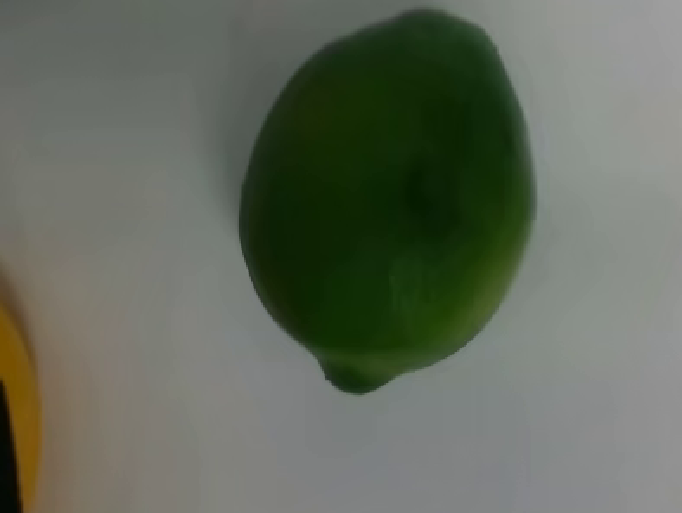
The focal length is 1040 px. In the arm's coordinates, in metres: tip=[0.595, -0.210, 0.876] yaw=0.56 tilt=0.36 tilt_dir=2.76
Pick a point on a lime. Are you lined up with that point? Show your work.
Lime: pixel (385, 217)
Where the gripper would land: (528, 263)
Error right in the image ≈ -0.022 m
Error up in the image ≈ 0.019 m
Image right, in the arm's axes = (cos(yaw), sin(yaw)) = (cos(0.56), sin(0.56)) = (0.847, 0.531)
Image up, in the arm's axes = (-sin(yaw), cos(yaw)) = (-0.531, 0.847)
Move = error right * image right + error up * image up = -0.022 * (0.847, 0.531) + 0.019 * (-0.531, 0.847) = (-0.029, 0.004) m
Goal = tip + move = (0.595, -0.210) + (-0.029, 0.004) = (0.566, -0.206) m
Distance to move = sqrt((-0.029)^2 + 0.004^2) = 0.029 m
Lined up (within 0.02 m)? 0.029 >= 0.02, so no
